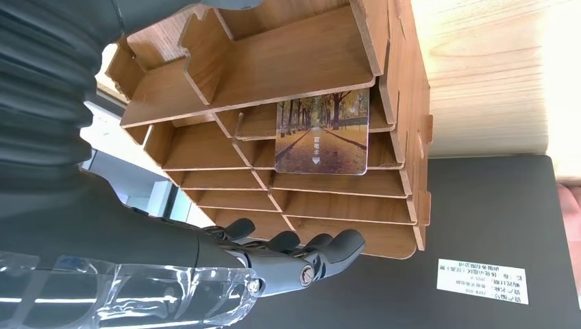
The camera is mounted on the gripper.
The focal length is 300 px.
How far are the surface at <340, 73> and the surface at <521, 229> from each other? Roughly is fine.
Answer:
26 centimeters
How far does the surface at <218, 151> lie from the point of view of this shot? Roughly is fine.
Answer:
24 centimeters
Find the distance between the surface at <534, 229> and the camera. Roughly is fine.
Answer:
27 centimeters
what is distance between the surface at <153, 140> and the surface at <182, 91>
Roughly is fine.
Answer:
7 centimeters
